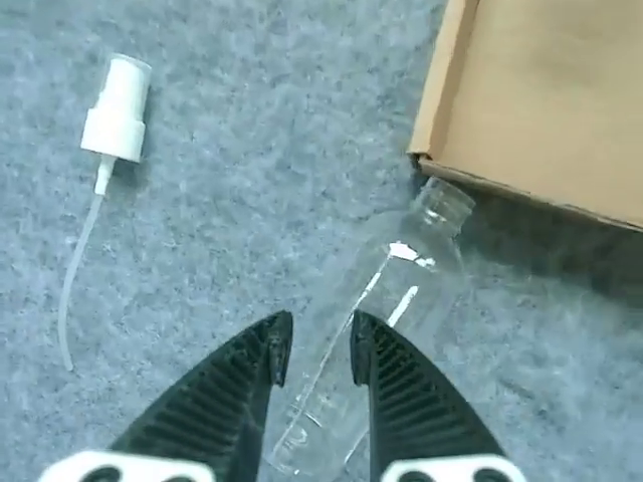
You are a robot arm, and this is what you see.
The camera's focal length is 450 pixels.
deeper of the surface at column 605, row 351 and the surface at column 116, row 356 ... The surface at column 116, row 356.
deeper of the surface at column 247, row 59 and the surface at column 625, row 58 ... The surface at column 247, row 59.
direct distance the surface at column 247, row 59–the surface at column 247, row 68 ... 0.4 cm.
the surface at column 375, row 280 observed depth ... 17.8 cm.
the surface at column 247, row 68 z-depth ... 18.7 cm.
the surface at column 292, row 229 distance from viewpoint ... 18.5 cm.
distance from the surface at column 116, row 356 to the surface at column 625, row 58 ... 23.6 cm.
